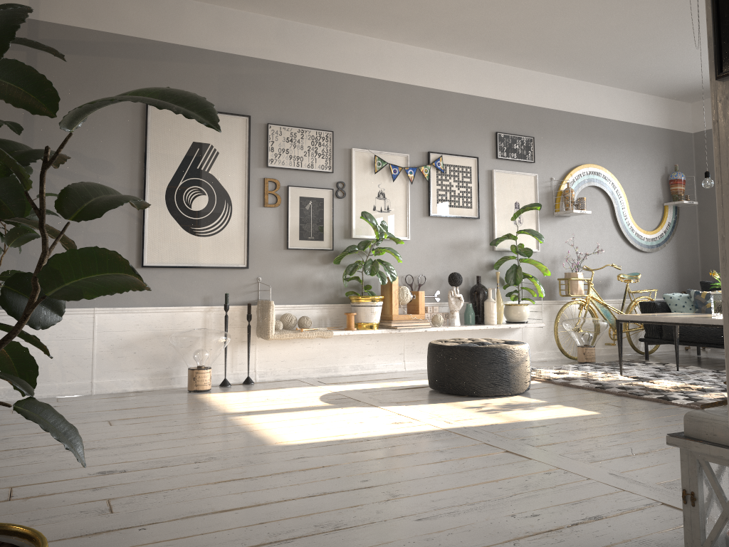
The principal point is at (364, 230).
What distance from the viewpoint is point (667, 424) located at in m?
3.35

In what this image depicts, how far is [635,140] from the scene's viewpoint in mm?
7287

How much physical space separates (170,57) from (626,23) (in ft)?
12.6

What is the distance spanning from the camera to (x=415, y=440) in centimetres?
302

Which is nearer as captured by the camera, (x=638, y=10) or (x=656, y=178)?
(x=638, y=10)

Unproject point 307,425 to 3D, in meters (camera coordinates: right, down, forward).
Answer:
(-0.30, 1.04, 3.35)

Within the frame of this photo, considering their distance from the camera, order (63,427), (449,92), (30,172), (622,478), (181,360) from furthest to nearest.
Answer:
(449,92)
(181,360)
(30,172)
(622,478)
(63,427)

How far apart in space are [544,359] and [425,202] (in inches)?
80.5

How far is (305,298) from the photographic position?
5216 millimetres

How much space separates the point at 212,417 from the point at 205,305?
1398 mm

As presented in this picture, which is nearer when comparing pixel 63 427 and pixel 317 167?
pixel 63 427

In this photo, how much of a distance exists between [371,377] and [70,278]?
430 centimetres

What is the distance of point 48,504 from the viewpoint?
2.14 meters

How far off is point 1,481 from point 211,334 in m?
2.04

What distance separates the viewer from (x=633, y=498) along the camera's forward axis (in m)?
2.17

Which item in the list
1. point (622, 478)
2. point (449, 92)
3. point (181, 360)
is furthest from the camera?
point (449, 92)

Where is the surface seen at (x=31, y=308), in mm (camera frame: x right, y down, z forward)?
(-537, 126, 1016)

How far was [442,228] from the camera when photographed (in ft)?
19.4

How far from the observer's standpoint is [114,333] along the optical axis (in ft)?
14.8

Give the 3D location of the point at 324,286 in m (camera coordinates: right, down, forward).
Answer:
(-0.33, 0.47, 5.31)

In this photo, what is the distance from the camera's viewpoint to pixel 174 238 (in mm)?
4742

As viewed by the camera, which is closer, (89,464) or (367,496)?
(367,496)

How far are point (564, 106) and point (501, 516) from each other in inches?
219
